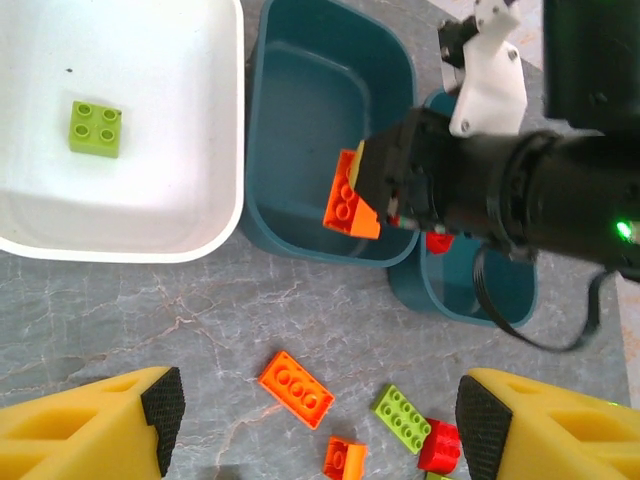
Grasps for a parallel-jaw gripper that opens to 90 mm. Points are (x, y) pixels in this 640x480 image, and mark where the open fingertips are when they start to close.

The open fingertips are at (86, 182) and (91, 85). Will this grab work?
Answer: Yes

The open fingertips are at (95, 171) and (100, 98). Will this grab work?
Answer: Yes

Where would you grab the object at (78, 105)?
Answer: [[53, 126], [135, 140]]

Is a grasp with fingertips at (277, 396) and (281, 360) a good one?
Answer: No

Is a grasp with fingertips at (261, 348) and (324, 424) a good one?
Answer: Yes

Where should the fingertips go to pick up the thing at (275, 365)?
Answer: [[273, 416], [311, 362]]

